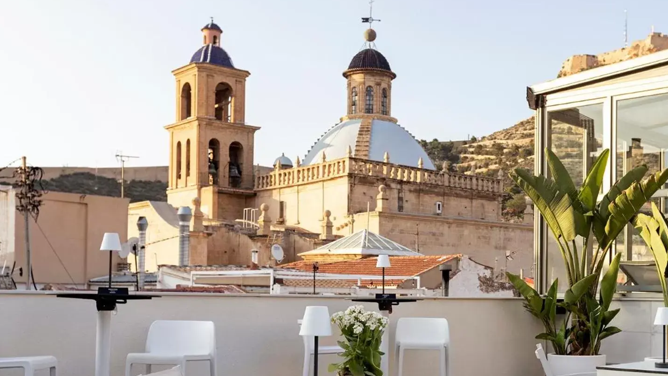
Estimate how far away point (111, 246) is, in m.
4.926
